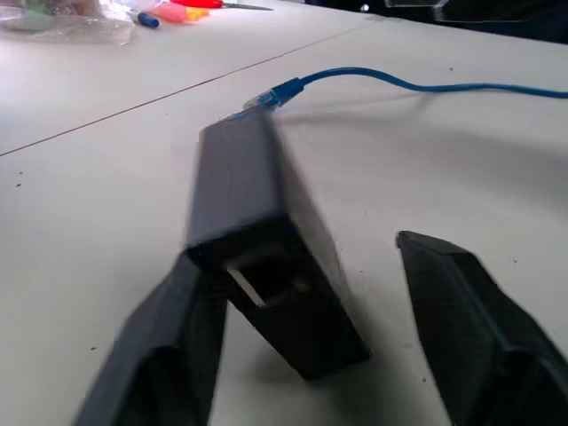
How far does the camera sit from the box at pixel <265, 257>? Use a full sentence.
From the lens, the box at pixel <265, 257> is about 6.7 centimeters away.

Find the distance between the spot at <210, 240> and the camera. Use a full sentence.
Measured from the camera, the spot at <210, 240> is 6.0 centimeters away.

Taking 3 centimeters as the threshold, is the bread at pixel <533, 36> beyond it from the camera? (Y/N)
I can't find the bread in this picture.

